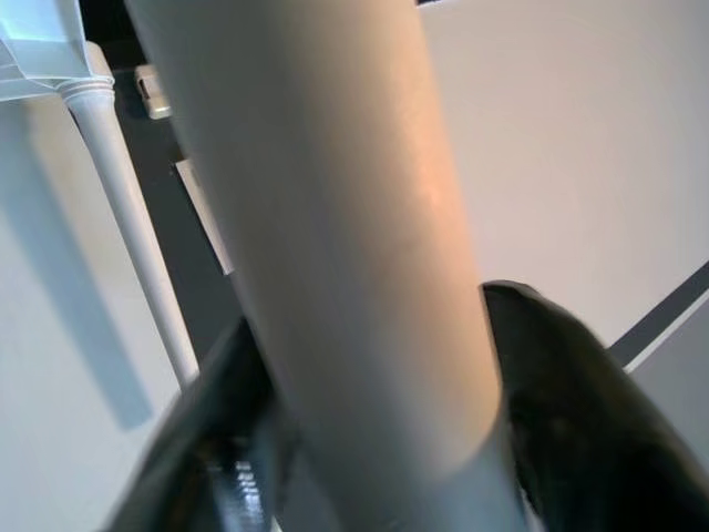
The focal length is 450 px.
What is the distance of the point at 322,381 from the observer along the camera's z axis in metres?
0.060

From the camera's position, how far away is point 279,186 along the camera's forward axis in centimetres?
5.5

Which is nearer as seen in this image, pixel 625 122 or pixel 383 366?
pixel 383 366

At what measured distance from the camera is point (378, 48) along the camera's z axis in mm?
54

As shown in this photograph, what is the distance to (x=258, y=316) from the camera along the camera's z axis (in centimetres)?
6.3

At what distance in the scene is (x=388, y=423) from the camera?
59mm

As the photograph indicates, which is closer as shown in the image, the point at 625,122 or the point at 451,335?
the point at 451,335

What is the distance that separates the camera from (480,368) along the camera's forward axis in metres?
0.062

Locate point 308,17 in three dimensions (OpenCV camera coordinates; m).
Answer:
(-0.005, -0.028, 0.051)

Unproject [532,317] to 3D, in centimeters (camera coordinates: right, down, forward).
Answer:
(2.6, 0.8, 6.6)

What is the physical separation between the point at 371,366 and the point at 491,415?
20mm

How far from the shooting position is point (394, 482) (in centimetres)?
6.2

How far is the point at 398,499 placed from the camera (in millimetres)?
63

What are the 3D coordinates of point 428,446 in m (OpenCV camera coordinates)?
(0.010, 0.025, 0.060)

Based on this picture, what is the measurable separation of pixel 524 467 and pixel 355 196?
1.81 inches

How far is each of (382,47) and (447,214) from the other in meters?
0.023

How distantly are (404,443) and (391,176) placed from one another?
1.38 inches

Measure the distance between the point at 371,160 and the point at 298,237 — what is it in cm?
1.3

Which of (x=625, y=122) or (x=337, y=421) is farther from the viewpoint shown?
(x=625, y=122)

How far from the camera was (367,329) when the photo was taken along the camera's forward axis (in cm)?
5.6
